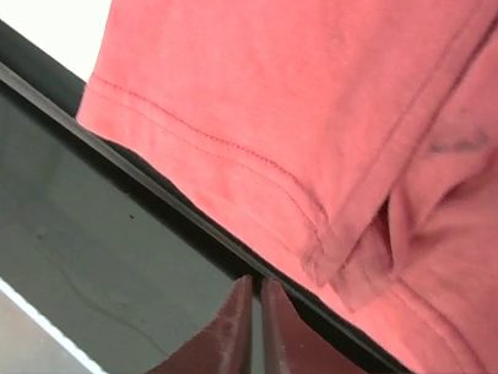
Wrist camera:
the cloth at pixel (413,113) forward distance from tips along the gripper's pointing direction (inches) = 1.3
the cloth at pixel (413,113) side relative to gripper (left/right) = right
